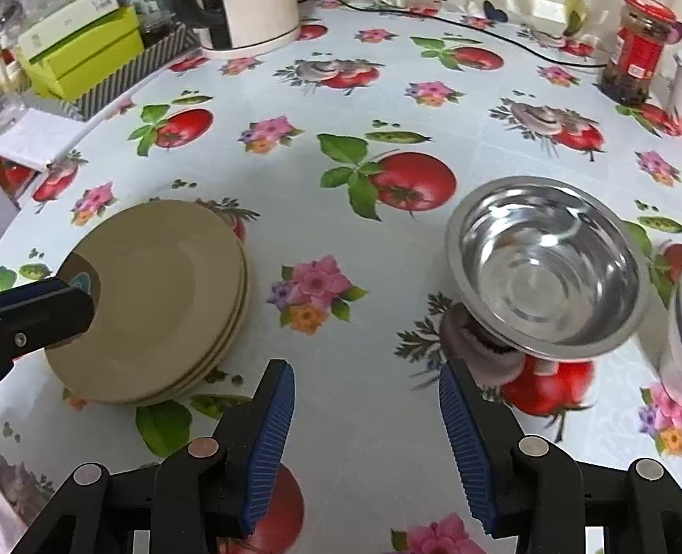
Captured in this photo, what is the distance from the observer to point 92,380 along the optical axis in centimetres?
19.7

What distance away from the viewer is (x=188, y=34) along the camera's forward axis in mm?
502

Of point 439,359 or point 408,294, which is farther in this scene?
point 408,294

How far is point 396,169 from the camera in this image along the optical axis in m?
0.309

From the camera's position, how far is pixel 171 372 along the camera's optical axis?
197mm

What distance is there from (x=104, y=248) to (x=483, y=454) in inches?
10.89

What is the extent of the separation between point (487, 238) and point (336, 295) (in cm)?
10.2

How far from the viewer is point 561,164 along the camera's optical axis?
30.1 cm

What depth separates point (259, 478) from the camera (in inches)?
2.95

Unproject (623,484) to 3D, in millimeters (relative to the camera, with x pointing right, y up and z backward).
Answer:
(59, -45, -61)

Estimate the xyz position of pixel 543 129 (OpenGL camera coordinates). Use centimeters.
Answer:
(19.2, 14.0, -33.0)

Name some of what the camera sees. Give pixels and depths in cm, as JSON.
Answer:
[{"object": "steel bowl", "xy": [548, 266], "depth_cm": 24.5}, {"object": "red-lidded jar", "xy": [643, 50], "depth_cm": 29.5}]

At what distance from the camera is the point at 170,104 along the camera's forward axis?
0.407m

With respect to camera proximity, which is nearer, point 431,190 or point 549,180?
point 549,180

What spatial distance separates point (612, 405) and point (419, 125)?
27.5cm

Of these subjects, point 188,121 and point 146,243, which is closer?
point 146,243

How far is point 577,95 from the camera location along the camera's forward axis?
369 mm

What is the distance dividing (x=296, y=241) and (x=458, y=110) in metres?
0.210
